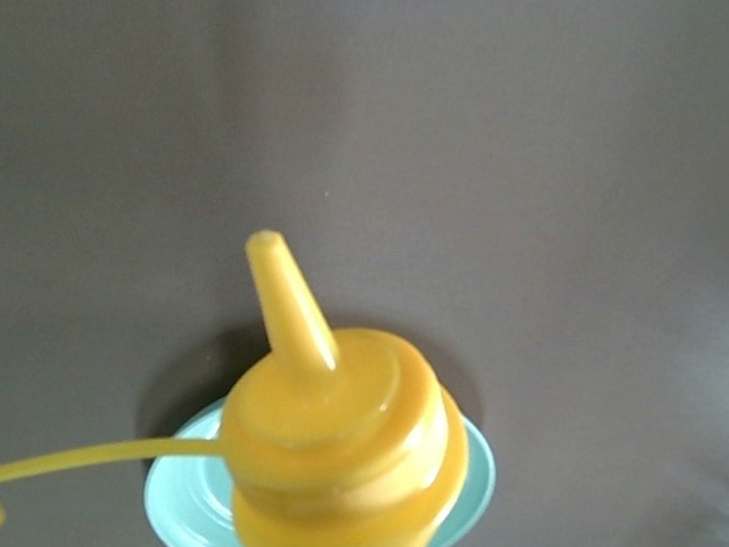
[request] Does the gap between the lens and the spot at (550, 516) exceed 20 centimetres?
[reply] yes
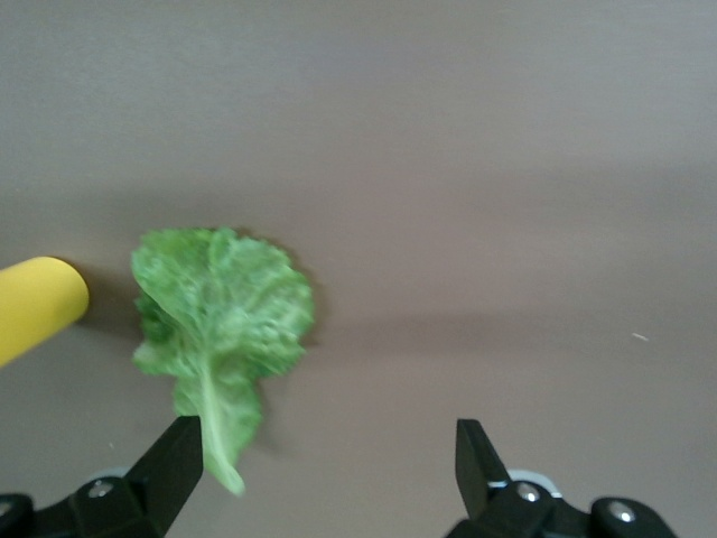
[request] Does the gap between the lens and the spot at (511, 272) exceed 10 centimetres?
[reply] yes
